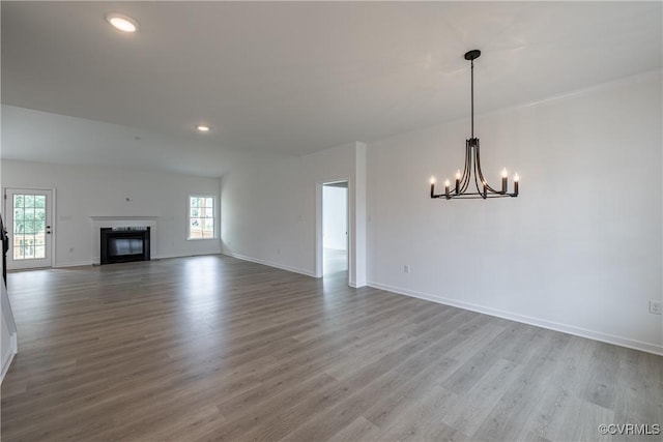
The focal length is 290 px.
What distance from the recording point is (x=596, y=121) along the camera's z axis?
3059 millimetres

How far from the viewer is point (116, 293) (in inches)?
193

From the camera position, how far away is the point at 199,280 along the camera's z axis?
19.5ft

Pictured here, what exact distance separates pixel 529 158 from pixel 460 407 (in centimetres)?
289

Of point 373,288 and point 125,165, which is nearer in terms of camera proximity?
point 373,288

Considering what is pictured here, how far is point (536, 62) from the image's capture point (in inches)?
101

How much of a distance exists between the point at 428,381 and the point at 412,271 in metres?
2.47

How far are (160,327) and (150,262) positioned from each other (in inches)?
217

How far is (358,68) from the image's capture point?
2.63 meters

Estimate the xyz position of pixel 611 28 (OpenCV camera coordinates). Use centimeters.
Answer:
(201, -138, 210)

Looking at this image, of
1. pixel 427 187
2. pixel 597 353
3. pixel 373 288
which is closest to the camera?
pixel 597 353

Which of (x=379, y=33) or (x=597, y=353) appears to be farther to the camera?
(x=597, y=353)

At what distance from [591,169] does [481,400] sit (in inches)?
105

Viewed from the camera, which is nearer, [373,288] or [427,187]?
[427,187]

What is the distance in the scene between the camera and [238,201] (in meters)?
8.84

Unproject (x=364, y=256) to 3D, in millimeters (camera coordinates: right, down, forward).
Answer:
(601, 649, 5406)

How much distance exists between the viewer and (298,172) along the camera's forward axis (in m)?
6.62

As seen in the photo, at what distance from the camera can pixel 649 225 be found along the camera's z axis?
279 centimetres

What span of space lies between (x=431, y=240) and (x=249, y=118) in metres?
3.16

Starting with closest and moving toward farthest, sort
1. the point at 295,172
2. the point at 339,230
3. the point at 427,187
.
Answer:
1. the point at 427,187
2. the point at 295,172
3. the point at 339,230

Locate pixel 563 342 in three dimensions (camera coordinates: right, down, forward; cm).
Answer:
(240, 126, 304)

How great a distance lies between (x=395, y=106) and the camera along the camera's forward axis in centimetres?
355

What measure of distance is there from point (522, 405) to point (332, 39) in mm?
2970
